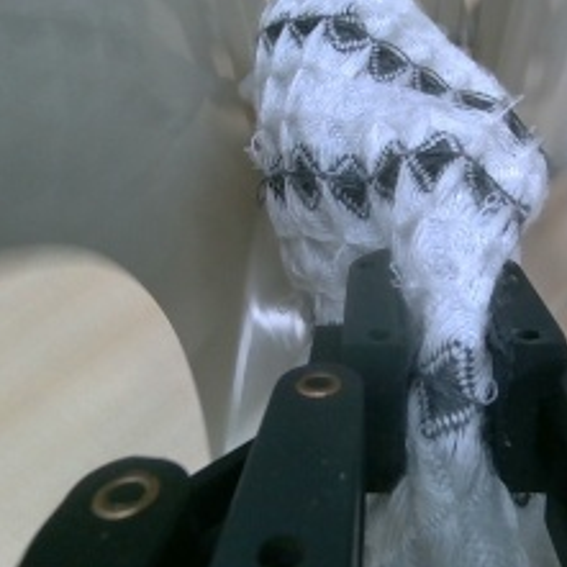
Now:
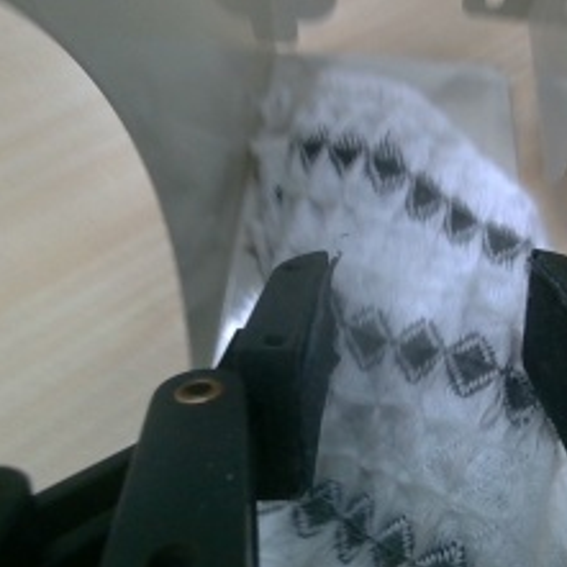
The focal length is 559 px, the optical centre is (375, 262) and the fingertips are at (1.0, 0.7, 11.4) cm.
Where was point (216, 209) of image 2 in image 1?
[216, 285]
